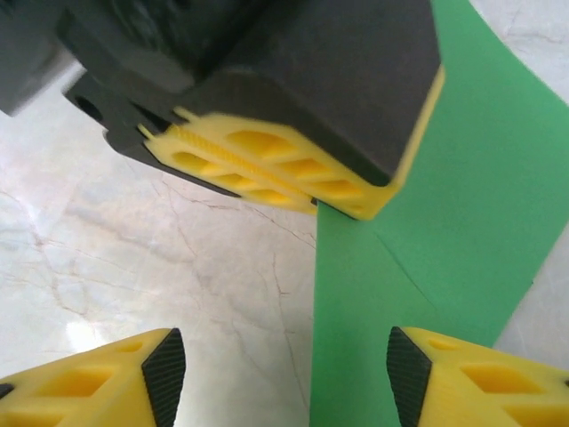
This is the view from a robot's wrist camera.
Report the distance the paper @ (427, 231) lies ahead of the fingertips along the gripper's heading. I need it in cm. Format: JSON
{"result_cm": 5.7}
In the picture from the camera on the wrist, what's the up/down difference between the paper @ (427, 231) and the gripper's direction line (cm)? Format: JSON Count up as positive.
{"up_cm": 0.4}
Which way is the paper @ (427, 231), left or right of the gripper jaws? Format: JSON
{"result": "right"}
